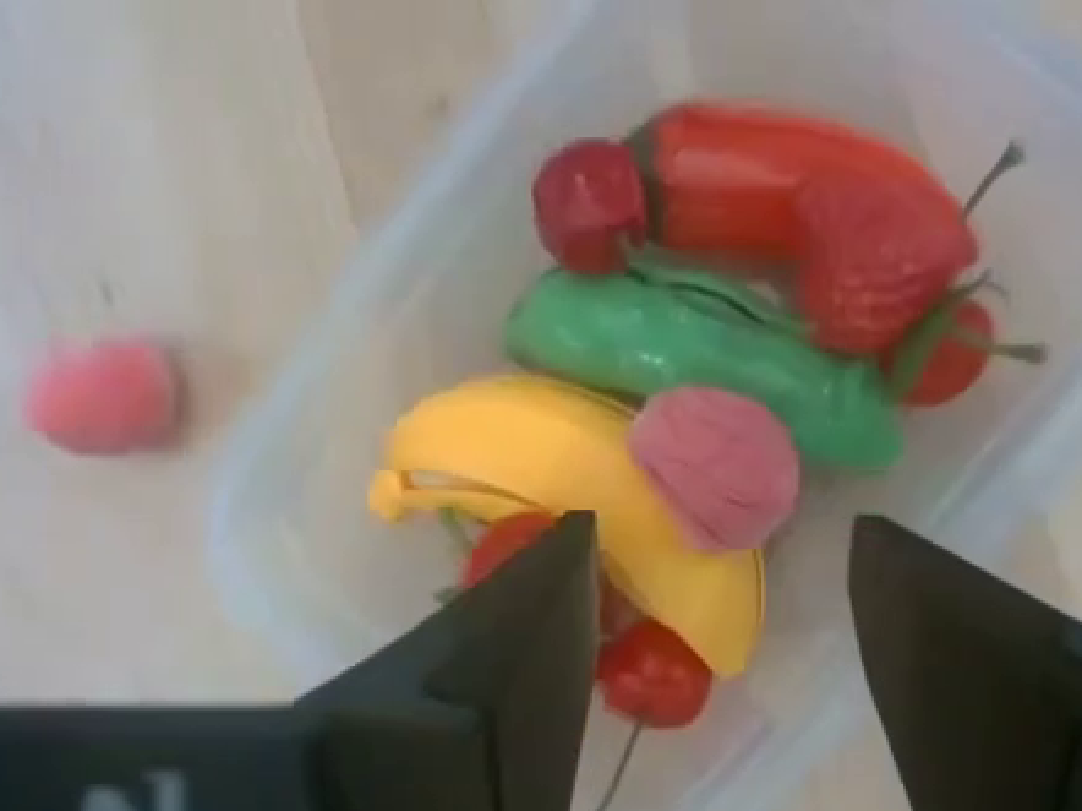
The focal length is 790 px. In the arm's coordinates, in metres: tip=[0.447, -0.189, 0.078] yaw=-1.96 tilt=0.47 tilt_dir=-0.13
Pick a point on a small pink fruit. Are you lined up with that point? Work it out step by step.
Small pink fruit: at (101, 405)
Where the gripper would land: (727, 555)
Error right in the picture ≈ -0.151 m
Error up in the picture ≈ 0.033 m
Picture right, in the arm's axes = (cos(yaw), sin(yaw)) = (cos(-1.96), sin(-1.96)) = (-0.379, -0.925)
Picture up, in the arm's axes = (-sin(yaw), cos(yaw)) = (0.925, -0.379)
Move = error right × picture right + error up × picture up = -0.151 × (-0.379, -0.925) + 0.033 × (0.925, -0.379) = (0.088, 0.127) m
Target = tip + move = (0.447, -0.189) + (0.088, 0.127) = (0.535, -0.062) m
Length of the move = √(0.088² + 0.127²) = 0.155 m
Lined up (within 0.02 m)? 0.155 ≥ 0.02, so no
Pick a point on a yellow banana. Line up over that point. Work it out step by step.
Yellow banana: at (510, 444)
Where the gripper would land: (727, 555)
Error right in the picture ≈ -0.045 m
Error up in the picture ≈ 0.023 m
Picture right, in the arm's axes = (cos(yaw), sin(yaw)) = (cos(-1.96), sin(-1.96)) = (-0.379, -0.925)
Picture up, in the arm's axes = (-sin(yaw), cos(yaw)) = (0.925, -0.379)
Move = error right × picture right + error up × picture up = -0.045 × (-0.379, -0.925) + 0.023 × (0.925, -0.379) = (0.038, 0.033) m
Target = tip + move = (0.447, -0.189) + (0.038, 0.033) = (0.485, -0.156) m
Length of the move = √(0.038² + 0.033²) = 0.050 m
Lined up to begin with (within 0.02 m)? 0.050 ≥ 0.02, so no
